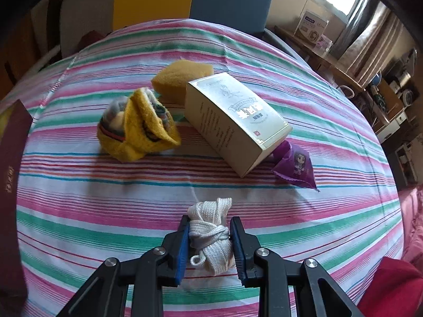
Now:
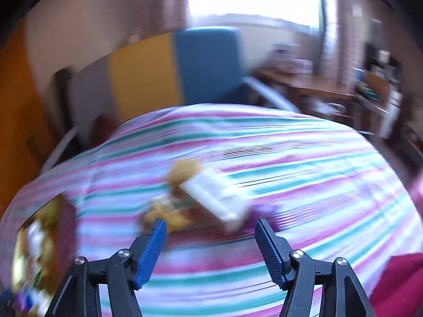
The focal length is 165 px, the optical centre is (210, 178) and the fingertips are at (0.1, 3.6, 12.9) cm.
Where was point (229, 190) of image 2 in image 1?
[258, 106]
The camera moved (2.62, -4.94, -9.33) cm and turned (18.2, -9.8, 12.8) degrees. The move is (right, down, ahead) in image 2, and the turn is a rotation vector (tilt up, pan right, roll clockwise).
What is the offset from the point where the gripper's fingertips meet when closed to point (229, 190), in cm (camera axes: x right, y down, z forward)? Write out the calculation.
Match in image 1: (258, 106)
Lens distortion: large, but it mostly cancels out here
Without the rotation = (258, 106) rotated by (-18.2, 9.8, -12.8) degrees = (273, 149)
Shift in x = 273 - 229 = 44 px
Pixels from centre = 273 - 210 = 63 px
Depth = (focal length × move right - pixels from centre × move ahead) / shift = (165 × 2.62 - 63 × (-9.33)) / 44 = (432.3 - (-587.79)) / 44 = 1020.09 / 44 = 23.2 cm
Right of the camera = (x - centre x) × depth / focal length = (229 - 210) × 23.2 / 165 = 2.7 cm
Down from the camera = (y - centre y) × depth / focal length = (190 - 178) × 23.2 / 165 = 1.7 cm
From the fingertips = (right, down, depth) - fingertips = (2.7, 1.7, 23.2) - (0.1, 3.6, 12.9) = (2.6, -1.9, 10.3) cm
Would closing now pinch that exact spot? no
